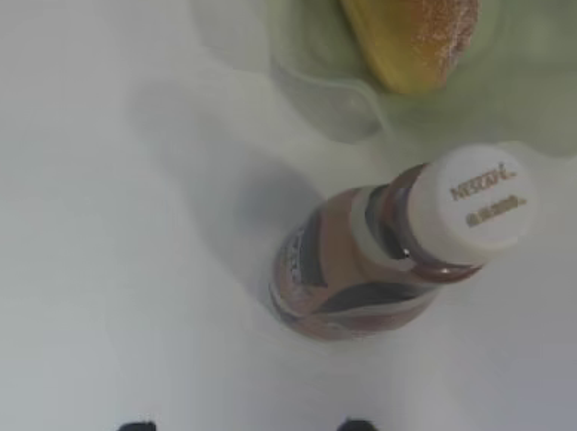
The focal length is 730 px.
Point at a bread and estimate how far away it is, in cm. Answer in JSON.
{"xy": [413, 2], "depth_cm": 32.3}
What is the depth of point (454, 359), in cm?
36.8
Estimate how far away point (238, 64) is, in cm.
37.4
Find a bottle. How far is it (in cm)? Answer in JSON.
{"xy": [378, 248], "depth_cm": 23.5}
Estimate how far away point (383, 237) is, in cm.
23.1
